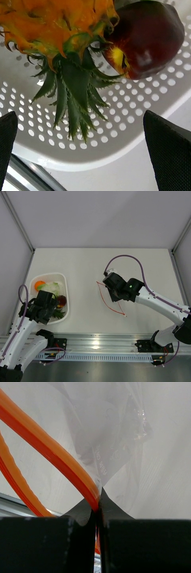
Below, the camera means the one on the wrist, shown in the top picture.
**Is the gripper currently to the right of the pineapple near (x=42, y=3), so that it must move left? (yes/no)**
yes

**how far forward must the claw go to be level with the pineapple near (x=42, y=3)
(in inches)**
around 1.0in

